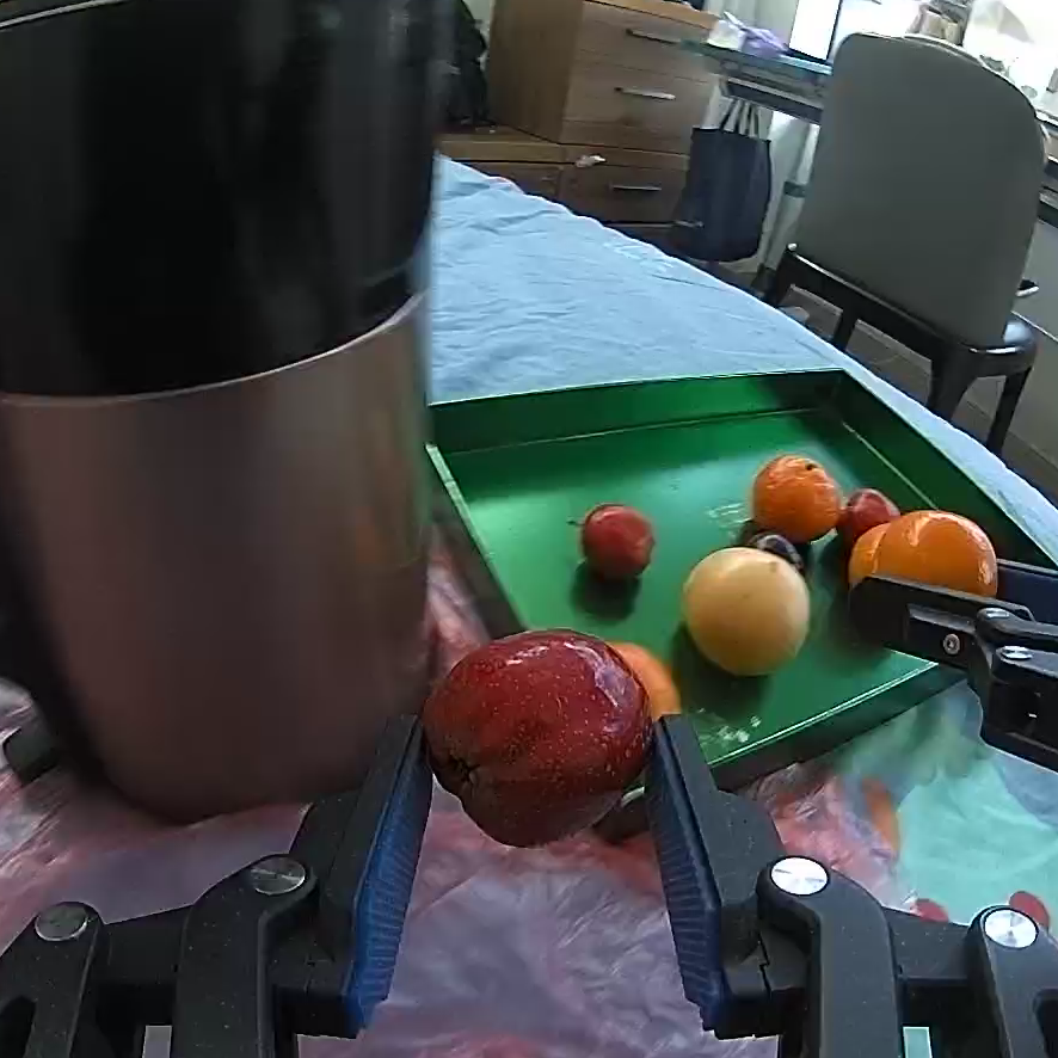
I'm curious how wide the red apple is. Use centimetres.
My estimate is 3.3 centimetres.
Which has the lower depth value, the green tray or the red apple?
The red apple, by the look of it.
